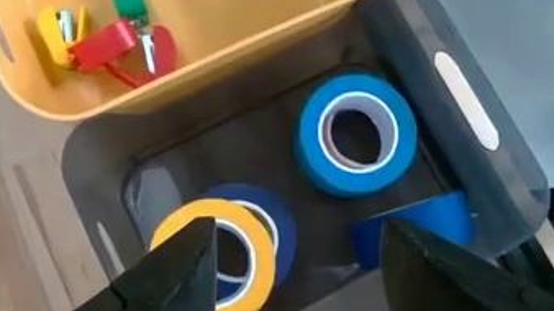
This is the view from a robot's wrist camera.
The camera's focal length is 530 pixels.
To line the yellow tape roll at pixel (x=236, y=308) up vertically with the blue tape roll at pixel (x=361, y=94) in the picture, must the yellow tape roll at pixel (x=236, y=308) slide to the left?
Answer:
no
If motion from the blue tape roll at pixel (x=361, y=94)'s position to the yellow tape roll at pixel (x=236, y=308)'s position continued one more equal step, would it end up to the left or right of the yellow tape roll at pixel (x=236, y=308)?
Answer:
left
